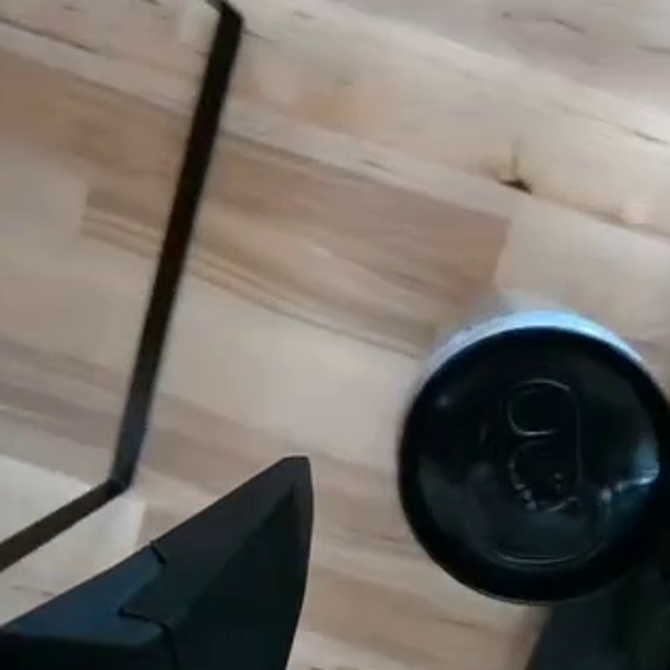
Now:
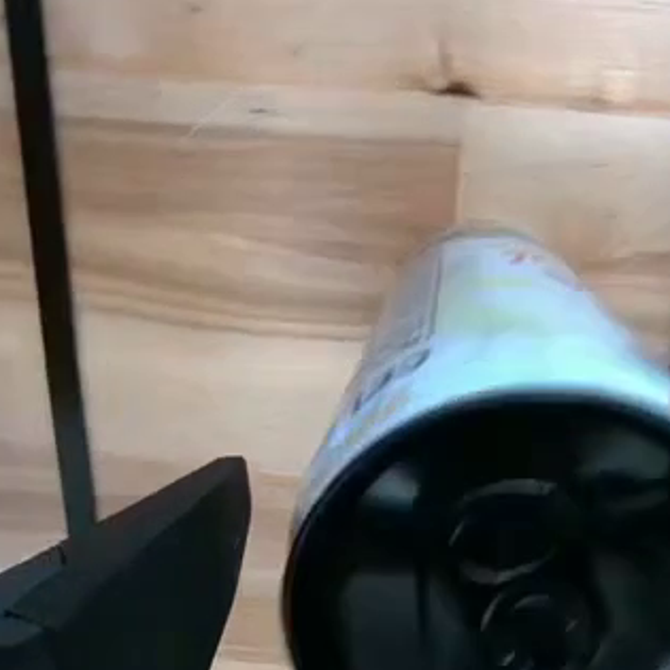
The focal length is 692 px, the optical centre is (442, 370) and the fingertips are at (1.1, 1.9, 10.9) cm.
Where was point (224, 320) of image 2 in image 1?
[295, 309]
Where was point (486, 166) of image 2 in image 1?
[526, 244]
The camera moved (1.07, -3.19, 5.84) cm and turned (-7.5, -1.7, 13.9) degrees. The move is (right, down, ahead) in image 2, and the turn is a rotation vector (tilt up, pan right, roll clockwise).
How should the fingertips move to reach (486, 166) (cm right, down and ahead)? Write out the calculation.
Same point in image 1: (526, 244)
Lens distortion: small
Corrected for the turn = (526, 244) rotated by (7.5, 1.7, -13.9) degrees = (505, 128)
Disparity in y = 128 - 166 = -38 px
Pixels from centre = 128 - 370 = -242 px
Depth = (focal length * move down - pixels from centre * move ahead) / disparity = (692 * (-3.19) - (-242) * 5.84) / (-38) = (-2207.48 - (-1413.28)) / (-38) = -794.2 / (-38) = 20.9 cm
Right of the camera = (x - centre x) * depth / focal length = (486 - 442) * 20.9 / 692 = 1.3 cm
Down from the camera = (y - centre y) * depth / focal length = (166 - 370) * 20.9 / 692 = -6.2 cm
From the fingertips = (right, down, depth) - fingertips = (1.3, -6.2, 20.9) - (1.1, 1.9, 10.9) = (0.2, -8.1, 10.0) cm
Would the fingertips close on that exact spot? no
